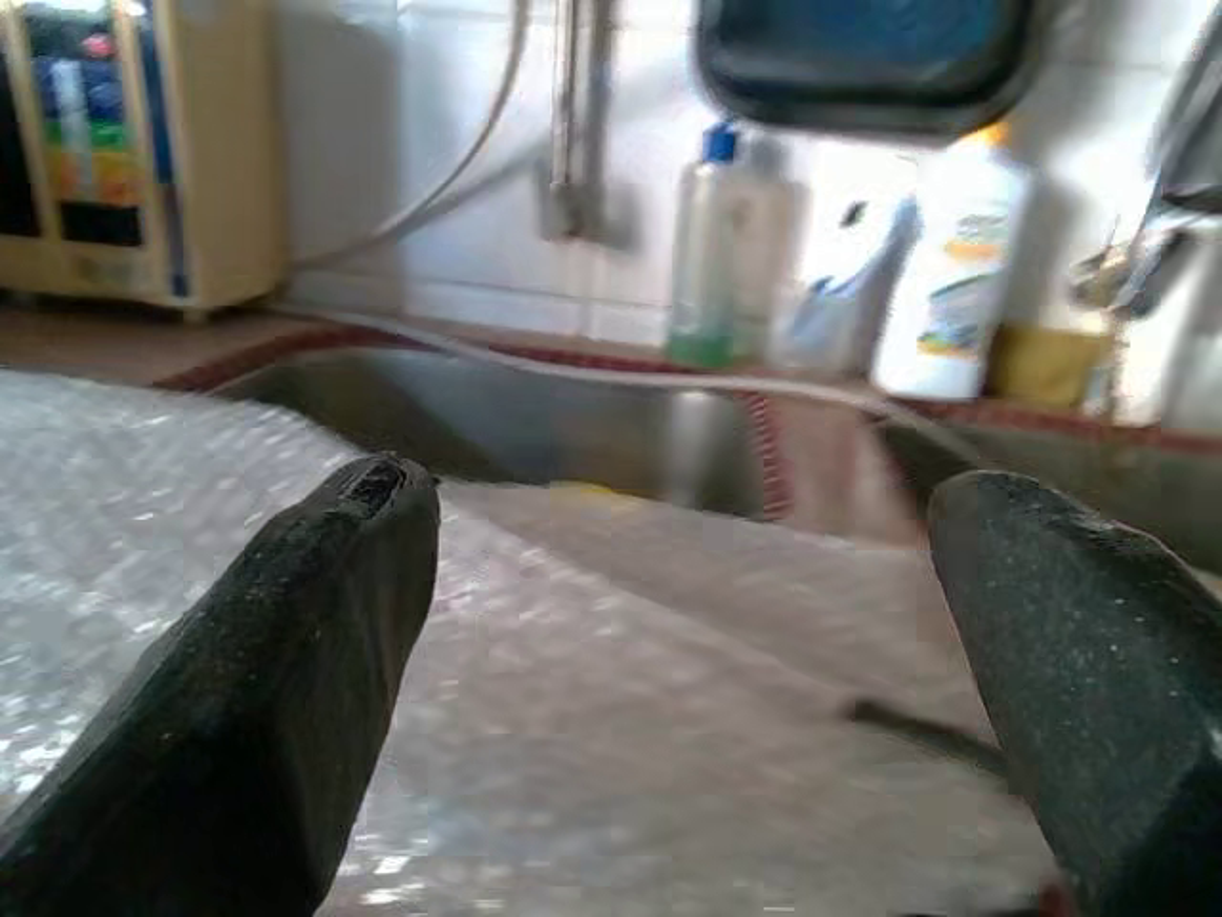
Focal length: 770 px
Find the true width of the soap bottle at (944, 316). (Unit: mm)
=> 74 mm.
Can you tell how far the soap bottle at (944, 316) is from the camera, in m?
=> 0.610 m.
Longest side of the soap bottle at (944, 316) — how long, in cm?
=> 21.5 cm.
